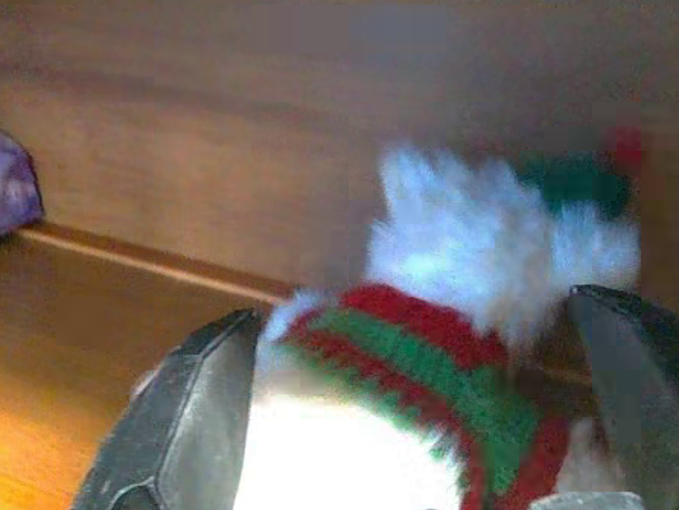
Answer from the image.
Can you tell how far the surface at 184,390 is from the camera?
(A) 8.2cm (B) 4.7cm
(A)

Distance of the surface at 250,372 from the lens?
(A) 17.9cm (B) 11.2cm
(B)

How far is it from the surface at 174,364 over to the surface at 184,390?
0.8cm

